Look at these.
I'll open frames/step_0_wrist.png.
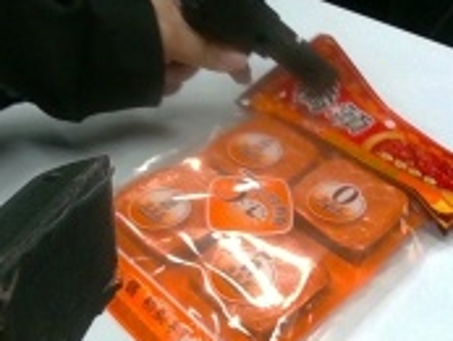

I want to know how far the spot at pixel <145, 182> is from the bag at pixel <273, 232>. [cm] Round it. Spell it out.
ten centimetres
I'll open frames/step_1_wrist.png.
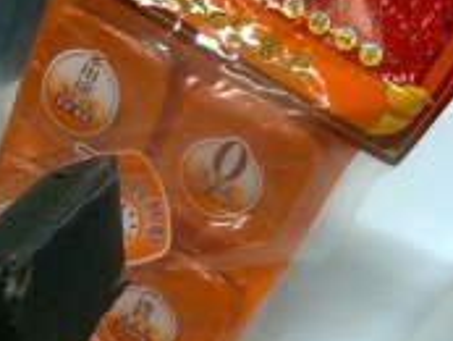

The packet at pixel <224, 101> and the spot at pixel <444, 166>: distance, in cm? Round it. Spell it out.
thirty-one centimetres
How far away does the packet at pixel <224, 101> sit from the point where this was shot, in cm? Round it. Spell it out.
twenty-three centimetres
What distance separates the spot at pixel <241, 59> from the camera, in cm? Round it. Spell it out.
twenty-three centimetres
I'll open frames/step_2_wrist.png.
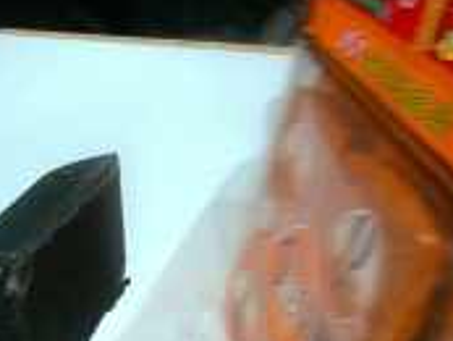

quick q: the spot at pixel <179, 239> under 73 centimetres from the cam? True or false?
true
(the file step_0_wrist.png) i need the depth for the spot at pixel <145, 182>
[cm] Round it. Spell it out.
thirty-eight centimetres
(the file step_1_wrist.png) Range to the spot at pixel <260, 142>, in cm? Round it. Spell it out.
twenty-three centimetres
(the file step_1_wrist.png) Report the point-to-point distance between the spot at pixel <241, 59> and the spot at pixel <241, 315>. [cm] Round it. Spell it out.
eleven centimetres
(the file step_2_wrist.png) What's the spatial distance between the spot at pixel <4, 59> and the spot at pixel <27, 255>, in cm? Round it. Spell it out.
sixty-seven centimetres
